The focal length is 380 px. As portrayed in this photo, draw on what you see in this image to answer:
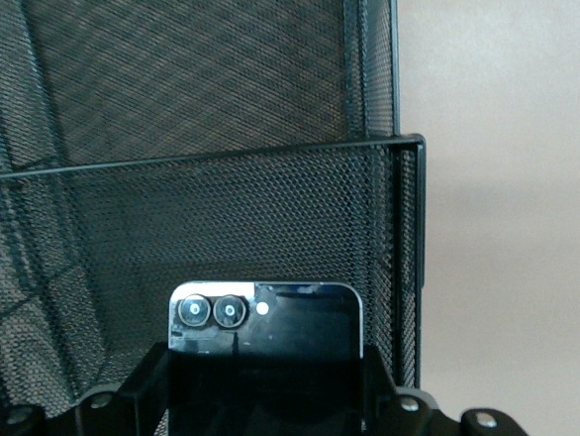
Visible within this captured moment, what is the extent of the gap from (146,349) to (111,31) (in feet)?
0.897

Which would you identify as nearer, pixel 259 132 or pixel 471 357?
pixel 259 132

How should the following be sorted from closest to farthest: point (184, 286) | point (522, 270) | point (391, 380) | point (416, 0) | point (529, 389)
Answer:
point (391, 380) → point (184, 286) → point (416, 0) → point (522, 270) → point (529, 389)

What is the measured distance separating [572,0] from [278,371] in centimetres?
37.9

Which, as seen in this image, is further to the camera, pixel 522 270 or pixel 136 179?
pixel 522 270

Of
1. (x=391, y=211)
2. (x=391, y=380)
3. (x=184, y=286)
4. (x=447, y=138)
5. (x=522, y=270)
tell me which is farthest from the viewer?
(x=522, y=270)

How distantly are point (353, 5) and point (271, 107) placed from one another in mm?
100

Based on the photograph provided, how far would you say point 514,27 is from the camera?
0.318m

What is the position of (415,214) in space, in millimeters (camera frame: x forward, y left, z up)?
(199, -65, 2)

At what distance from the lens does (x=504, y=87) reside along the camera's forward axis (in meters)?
0.329

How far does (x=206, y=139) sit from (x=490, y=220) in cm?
27.1

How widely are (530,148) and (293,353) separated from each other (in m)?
0.316

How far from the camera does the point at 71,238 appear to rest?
31.9cm

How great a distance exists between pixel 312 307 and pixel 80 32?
0.281m

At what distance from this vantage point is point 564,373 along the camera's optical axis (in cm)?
41.2

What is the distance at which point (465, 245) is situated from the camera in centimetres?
36.4

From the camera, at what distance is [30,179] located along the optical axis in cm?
27.6

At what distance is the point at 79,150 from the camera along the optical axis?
0.311 meters

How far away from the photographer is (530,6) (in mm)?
314

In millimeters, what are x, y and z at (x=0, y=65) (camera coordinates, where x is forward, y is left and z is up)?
(255, 192, 101)

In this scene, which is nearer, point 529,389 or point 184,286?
point 184,286

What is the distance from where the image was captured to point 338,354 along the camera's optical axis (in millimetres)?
147

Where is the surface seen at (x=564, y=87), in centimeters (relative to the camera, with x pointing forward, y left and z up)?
(33.4, -24.3, 11.5)
